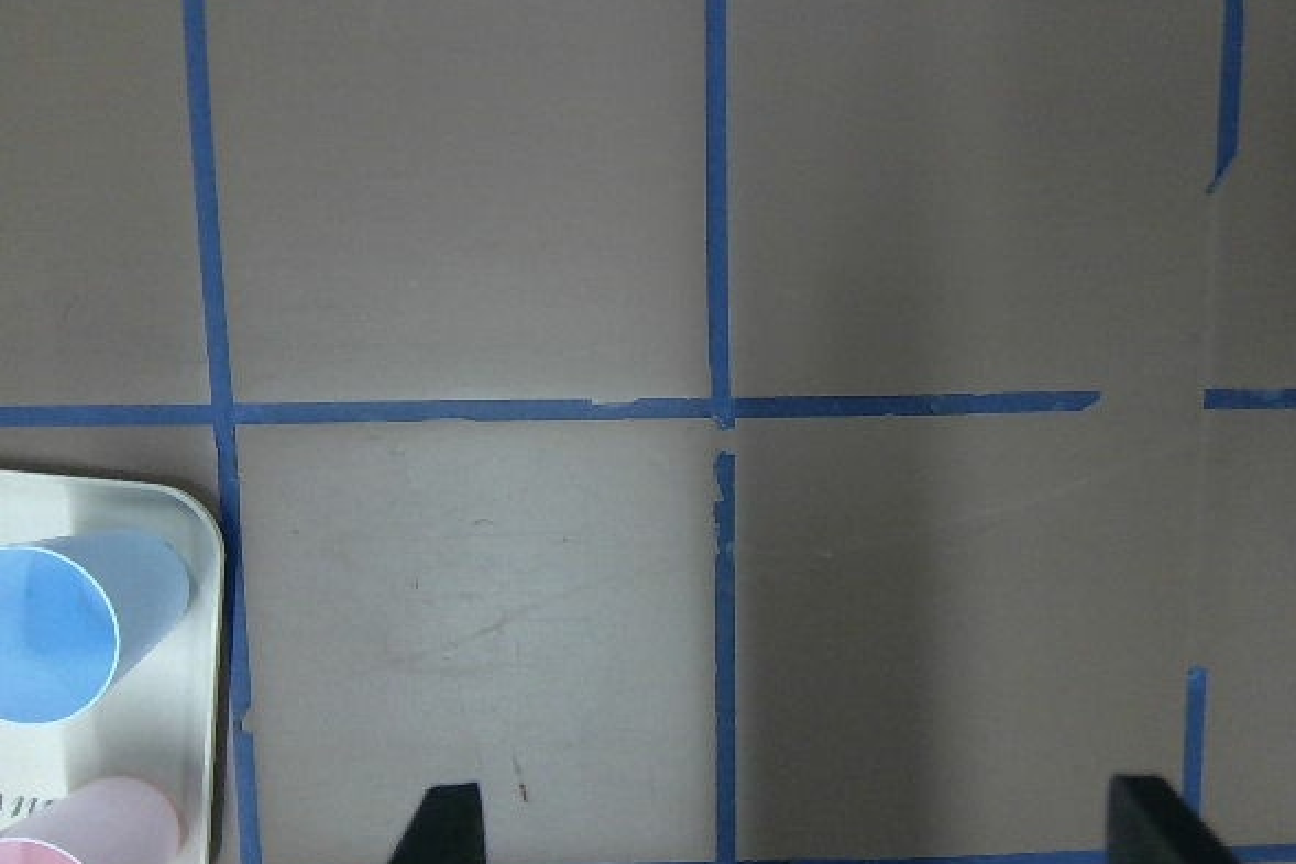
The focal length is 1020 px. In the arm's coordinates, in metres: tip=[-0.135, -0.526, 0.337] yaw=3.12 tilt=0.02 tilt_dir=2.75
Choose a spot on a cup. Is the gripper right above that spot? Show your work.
Cup: pixel (75, 634)
Going straight down, the gripper lands at: (720, 472)
Error right in the image ≈ -0.304 m
Error up in the image ≈ -0.071 m
Image right, in the arm's axes = (cos(yaw), sin(yaw)) = (cos(3.12), sin(3.12)) = (-1.000, 0.022)
Image up, in the arm's axes = (-sin(yaw), cos(yaw)) = (-0.022, -1.000)
Move = error right * image right + error up * image up = -0.304 * (-1.000, 0.022) + (-0.071) * (-0.022, -1.000) = (0.306, 0.064) m
Target = tip + move = (-0.135, -0.526) + (0.306, 0.064) = (0.171, -0.462) m
Length of the move = sqrt(0.306^2 + 0.064^2) = 0.313 m
Lined up (within 0.02 m)? 0.313 >= 0.02, so no
